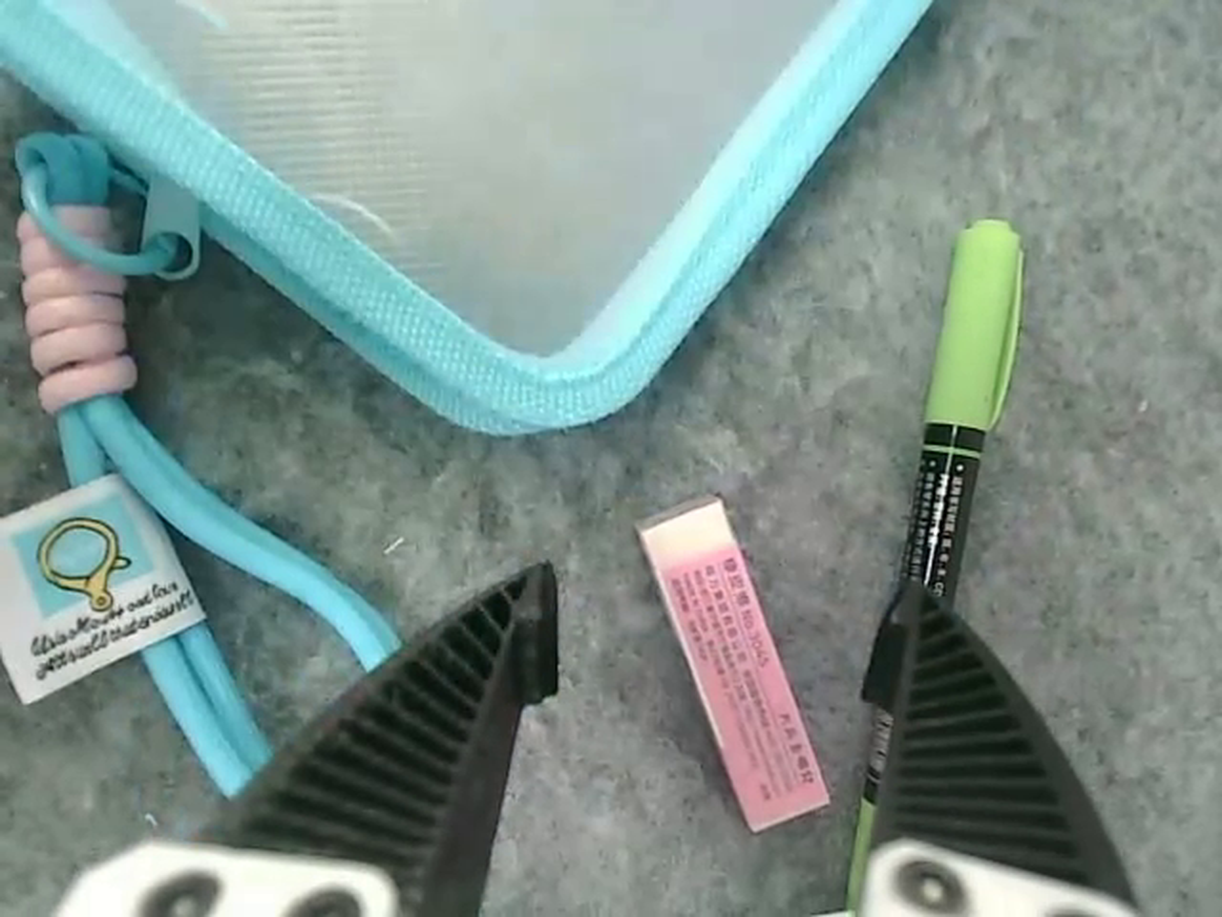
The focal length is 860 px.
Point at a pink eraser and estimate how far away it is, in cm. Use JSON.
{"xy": [734, 661], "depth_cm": 15.9}
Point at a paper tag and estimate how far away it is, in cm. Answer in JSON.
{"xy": [94, 564], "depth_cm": 14.8}
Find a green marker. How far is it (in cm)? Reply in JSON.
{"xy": [946, 516], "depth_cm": 17.3}
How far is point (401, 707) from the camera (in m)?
0.098
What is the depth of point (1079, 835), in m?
0.082
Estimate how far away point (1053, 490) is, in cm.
18.3
